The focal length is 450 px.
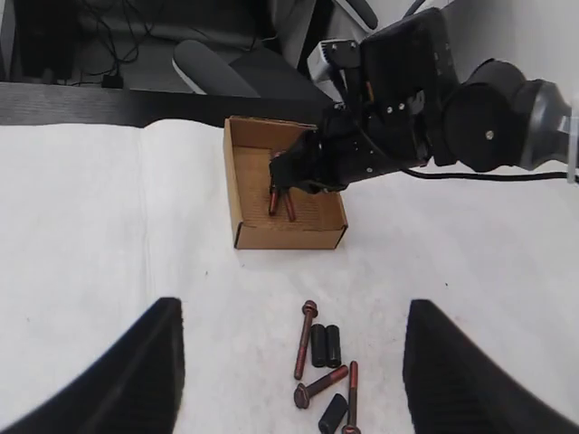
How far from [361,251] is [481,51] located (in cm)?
51.1

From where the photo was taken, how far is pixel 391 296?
488 millimetres

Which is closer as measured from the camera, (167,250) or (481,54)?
(167,250)

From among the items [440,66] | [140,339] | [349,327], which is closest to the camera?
[140,339]

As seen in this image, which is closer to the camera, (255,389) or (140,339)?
(140,339)

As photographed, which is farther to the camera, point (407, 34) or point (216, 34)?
point (216, 34)

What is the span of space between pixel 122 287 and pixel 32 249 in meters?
0.094

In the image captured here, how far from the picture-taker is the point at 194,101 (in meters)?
0.602

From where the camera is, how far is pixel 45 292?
41.7 centimetres

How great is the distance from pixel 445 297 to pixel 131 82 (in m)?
1.449

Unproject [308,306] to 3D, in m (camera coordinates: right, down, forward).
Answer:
(0.018, 0.109, 0.446)

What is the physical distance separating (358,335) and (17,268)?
13.09 inches

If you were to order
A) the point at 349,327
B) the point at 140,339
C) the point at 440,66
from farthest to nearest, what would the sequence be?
the point at 349,327 → the point at 440,66 → the point at 140,339

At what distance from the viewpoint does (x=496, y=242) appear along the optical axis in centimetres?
56.2

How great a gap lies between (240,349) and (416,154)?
0.241 metres

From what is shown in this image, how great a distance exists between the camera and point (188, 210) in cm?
49.3

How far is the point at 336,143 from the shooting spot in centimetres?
38.9

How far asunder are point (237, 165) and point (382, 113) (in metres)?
0.242

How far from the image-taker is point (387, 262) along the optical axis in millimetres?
512

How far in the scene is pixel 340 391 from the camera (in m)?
0.412

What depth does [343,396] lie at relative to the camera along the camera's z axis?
1.344 feet

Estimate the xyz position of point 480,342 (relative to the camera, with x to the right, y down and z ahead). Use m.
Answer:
(0.041, 0.031, 0.097)

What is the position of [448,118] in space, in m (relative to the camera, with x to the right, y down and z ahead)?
(0.113, -0.056, 0.320)
